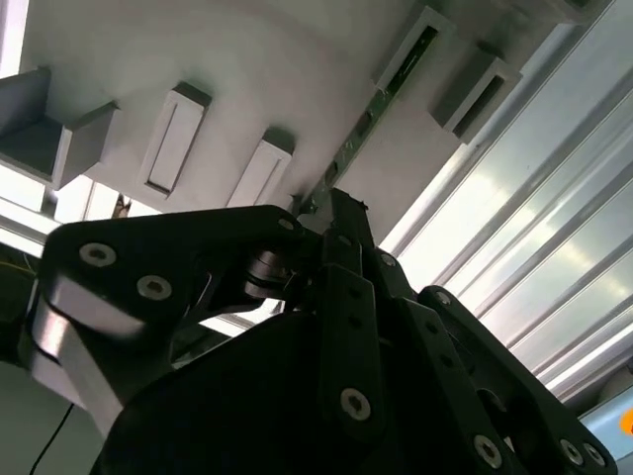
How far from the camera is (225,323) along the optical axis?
284 millimetres

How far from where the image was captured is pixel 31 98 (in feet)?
0.602

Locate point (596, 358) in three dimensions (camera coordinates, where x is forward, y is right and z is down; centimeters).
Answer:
(29.0, 21.1, 9.3)

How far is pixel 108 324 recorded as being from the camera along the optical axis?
69mm

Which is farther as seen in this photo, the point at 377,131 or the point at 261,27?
the point at 377,131

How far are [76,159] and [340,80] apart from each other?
0.425 ft

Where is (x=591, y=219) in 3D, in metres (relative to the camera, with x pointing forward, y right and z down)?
(0.228, 0.163, -0.009)

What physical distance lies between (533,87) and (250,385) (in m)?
0.198

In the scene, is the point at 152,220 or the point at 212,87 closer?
the point at 152,220

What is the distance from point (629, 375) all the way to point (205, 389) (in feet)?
1.089

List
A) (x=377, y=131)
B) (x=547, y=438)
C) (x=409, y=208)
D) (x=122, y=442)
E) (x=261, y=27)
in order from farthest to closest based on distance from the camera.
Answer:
(x=409, y=208) > (x=377, y=131) > (x=261, y=27) > (x=547, y=438) > (x=122, y=442)

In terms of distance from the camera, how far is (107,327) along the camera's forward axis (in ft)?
0.227

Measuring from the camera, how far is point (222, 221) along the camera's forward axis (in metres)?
0.103

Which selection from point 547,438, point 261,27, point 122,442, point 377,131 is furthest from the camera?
point 377,131

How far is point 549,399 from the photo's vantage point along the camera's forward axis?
0.310ft

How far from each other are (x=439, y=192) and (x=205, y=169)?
0.132 metres

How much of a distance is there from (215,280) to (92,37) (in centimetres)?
14.9

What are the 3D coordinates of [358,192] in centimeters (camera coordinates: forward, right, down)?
(21.7, 2.4, -2.3)

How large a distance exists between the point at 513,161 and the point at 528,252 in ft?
0.213

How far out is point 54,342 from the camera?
0.075m

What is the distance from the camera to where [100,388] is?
6.6 cm

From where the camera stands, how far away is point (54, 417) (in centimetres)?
116.1
